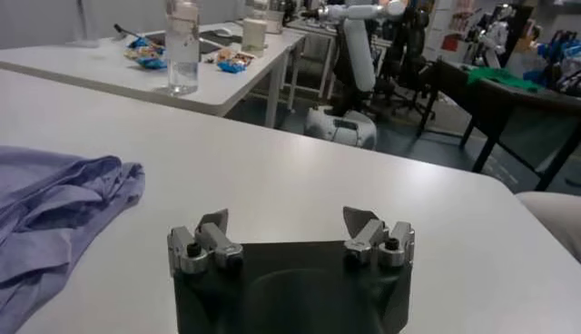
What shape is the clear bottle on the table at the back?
The clear bottle is roughly cylindrical.
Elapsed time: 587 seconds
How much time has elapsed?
587 seconds
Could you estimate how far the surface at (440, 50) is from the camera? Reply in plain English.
I'd say 440 centimeters.
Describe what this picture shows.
A gripper is held over a white table with a crumpled purple cloth on the left, and behind it are another table with bottles and snack packets, and a cluttered lab with robotic equipment.
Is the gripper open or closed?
It is open.
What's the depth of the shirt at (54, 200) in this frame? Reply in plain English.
Roughly 31 centimeters.
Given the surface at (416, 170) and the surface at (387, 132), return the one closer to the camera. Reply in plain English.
It's the surface at (416, 170).
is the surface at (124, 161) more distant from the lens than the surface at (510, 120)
no
